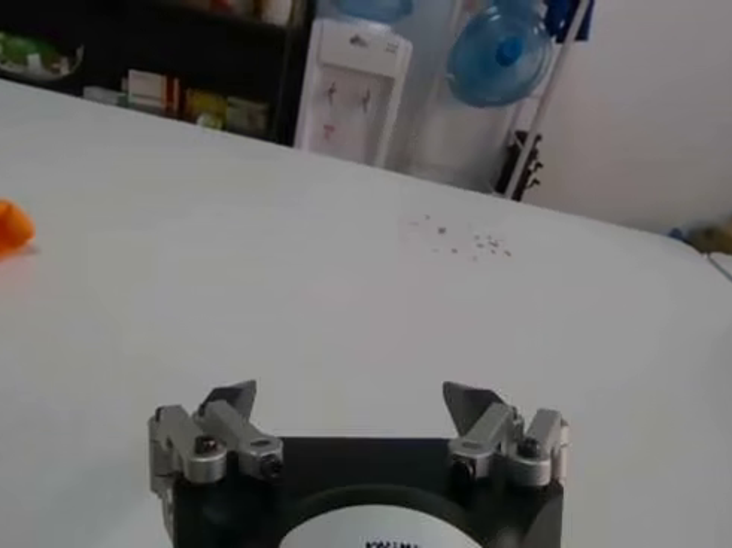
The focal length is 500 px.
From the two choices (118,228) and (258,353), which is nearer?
(258,353)

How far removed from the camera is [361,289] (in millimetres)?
393

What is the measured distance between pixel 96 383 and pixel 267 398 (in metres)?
0.09

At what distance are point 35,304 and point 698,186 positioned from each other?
7.184 ft

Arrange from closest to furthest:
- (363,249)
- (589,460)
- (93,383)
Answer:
1. (93,383)
2. (589,460)
3. (363,249)

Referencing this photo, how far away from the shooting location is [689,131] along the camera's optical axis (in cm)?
182.1

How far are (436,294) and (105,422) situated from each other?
0.27 m

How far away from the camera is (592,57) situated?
1720 mm

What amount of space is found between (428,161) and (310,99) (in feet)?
1.96

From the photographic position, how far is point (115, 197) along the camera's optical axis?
425 mm

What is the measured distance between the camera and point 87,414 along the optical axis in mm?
234

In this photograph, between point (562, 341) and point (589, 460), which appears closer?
point (589, 460)

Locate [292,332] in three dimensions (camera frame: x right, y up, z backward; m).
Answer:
(-0.049, -0.039, -0.327)

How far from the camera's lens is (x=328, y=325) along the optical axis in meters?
0.34

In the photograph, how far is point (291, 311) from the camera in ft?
1.14

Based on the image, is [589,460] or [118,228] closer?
[589,460]

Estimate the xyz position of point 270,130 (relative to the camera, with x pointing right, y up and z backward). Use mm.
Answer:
(-348, 519, -1766)

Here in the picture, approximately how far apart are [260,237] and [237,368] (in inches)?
6.51

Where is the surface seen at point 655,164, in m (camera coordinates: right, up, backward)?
(1.051, 0.400, -1.884)

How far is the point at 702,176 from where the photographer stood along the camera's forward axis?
6.212 ft

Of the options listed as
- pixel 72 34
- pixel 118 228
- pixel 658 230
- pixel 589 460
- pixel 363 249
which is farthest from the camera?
pixel 658 230

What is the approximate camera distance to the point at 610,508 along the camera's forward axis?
268mm

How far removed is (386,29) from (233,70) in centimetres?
61.8
